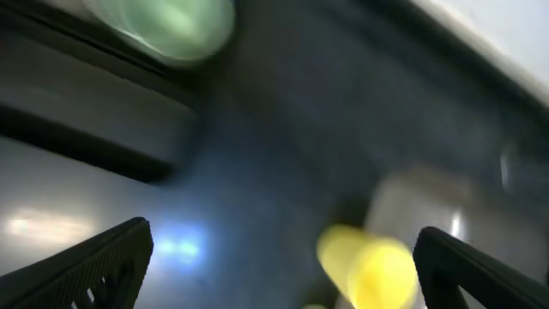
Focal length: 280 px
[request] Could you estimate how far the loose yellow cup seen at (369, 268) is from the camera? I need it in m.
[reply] 0.261 meters
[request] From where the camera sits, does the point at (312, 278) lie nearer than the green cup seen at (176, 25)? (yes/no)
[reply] No
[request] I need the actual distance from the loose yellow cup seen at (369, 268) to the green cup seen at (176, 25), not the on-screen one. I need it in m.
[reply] 0.293 meters
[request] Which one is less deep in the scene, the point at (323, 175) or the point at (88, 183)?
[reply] The point at (88, 183)
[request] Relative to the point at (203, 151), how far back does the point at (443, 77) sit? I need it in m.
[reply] 0.109 meters
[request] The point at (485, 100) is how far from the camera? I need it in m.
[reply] 0.419 meters
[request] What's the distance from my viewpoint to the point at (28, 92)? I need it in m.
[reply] 0.229 meters
